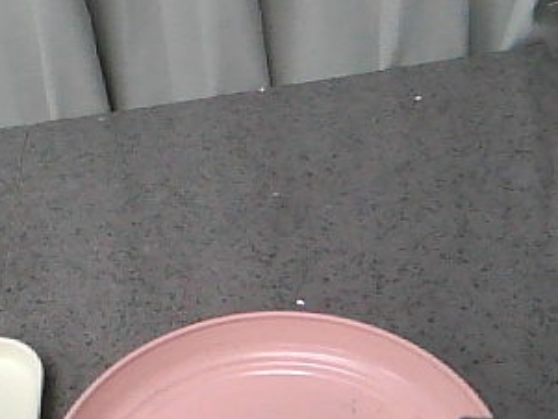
Input: Tell me the distance from the camera to the surface at (19, 0). Use mm. Roughly is fine.
Output: 686
Input: How far does the surface at (119, 2) lie from the point of view of this shot, in mm? Roughly is fine.
Output: 710
Input: I need the depth offset of the surface at (419, 6) relative to the surface at (227, 297), please. Use mm. Roughly is fine.
Output: 199
Input: I want the one farther from the camera, the surface at (99, 349) or the surface at (316, 217).
Output: surface at (316, 217)
